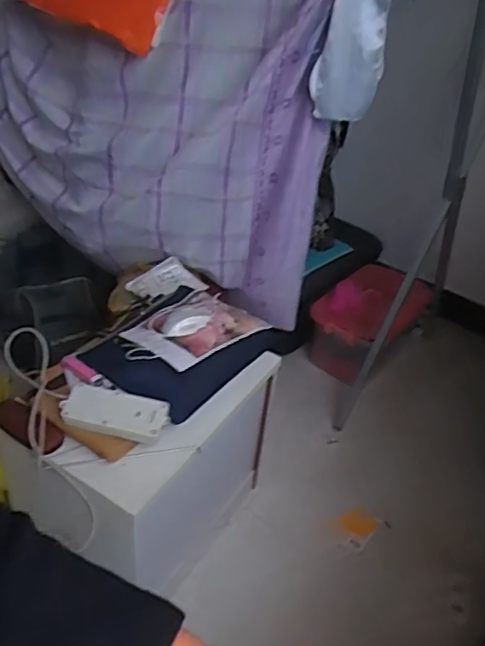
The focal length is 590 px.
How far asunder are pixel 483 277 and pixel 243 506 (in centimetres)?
107.9

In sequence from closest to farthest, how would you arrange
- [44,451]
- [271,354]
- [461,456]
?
[44,451] < [271,354] < [461,456]

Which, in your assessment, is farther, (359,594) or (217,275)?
(217,275)

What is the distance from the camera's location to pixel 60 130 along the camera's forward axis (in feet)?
4.910

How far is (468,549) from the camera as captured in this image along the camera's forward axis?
1.425 metres

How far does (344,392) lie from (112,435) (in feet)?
3.176

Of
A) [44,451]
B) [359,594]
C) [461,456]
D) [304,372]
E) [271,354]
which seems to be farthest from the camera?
[304,372]

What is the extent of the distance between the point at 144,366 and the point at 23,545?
79.8 centimetres

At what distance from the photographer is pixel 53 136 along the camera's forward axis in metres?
1.522

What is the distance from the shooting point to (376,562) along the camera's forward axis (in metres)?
1.461

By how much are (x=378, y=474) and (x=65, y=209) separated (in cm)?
110.2

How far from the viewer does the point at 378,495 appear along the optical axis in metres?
1.560

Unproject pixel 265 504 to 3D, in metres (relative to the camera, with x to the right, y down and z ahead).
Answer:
(0.060, 0.478, 1.565)

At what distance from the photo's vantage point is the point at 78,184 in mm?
1555

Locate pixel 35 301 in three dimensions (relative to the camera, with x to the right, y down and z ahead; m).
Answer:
(-0.579, -0.060, 1.656)

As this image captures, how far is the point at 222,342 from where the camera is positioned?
1.239 meters

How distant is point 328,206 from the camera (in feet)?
5.906

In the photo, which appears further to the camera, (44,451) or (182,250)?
(182,250)

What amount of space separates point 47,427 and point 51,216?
792 millimetres

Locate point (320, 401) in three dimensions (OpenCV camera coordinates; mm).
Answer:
(239, 244, 1833)

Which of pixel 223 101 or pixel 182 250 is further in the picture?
pixel 182 250

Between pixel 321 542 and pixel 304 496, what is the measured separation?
0.129 m

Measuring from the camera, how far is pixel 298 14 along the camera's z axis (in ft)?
4.616
